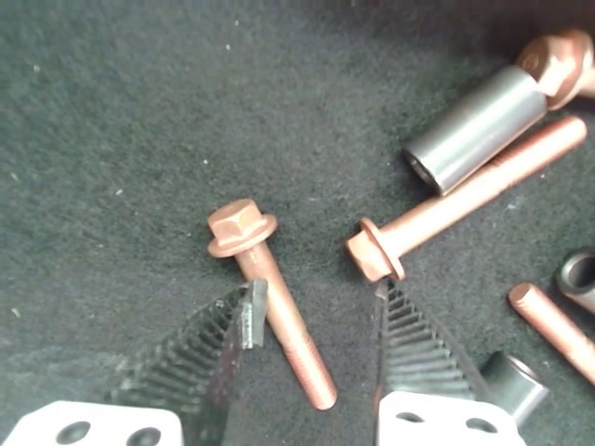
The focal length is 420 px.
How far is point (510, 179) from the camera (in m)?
0.112
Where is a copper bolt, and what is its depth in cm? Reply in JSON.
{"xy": [273, 308], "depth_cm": 12.4}
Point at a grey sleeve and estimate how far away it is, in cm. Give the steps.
Location: (475, 130)
Edge pixels: (456, 102), (497, 153)
Span in pixels = sqrt((497 - 456)**2 + (153 - 102)**2) = 65 px
Actual span ~ 1.7 cm
Distance = focal length * actual span / span in pixels = 420 * 1.7 / 65 = 11.0 cm
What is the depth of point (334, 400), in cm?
13.7
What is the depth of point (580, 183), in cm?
12.1
